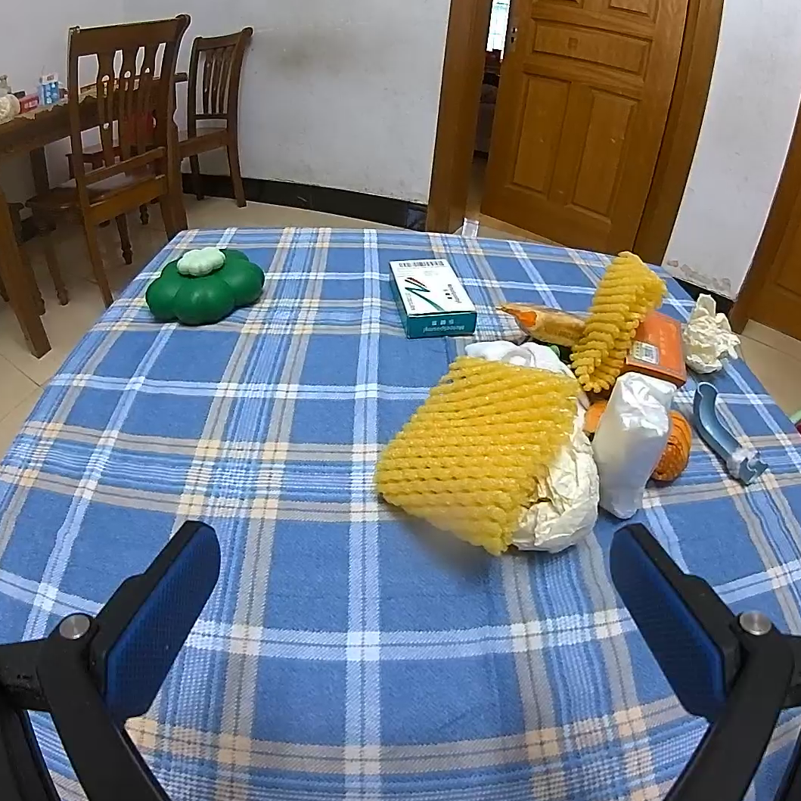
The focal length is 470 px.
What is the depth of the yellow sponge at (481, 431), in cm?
20.2
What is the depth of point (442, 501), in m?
0.18
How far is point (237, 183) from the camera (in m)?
2.01
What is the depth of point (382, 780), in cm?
12.2
